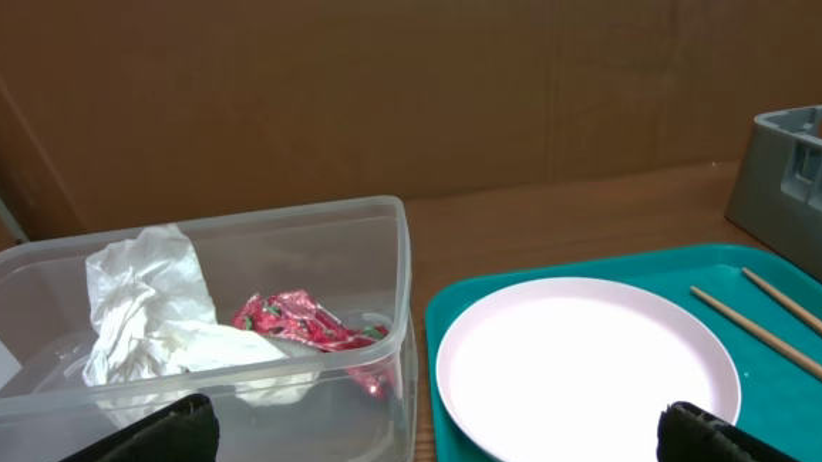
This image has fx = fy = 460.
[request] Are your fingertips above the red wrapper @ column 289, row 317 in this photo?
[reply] no
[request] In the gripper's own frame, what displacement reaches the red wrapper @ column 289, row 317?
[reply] left: 113 mm, down: 121 mm, forward: 220 mm
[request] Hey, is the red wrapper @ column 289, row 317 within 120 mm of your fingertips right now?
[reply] no
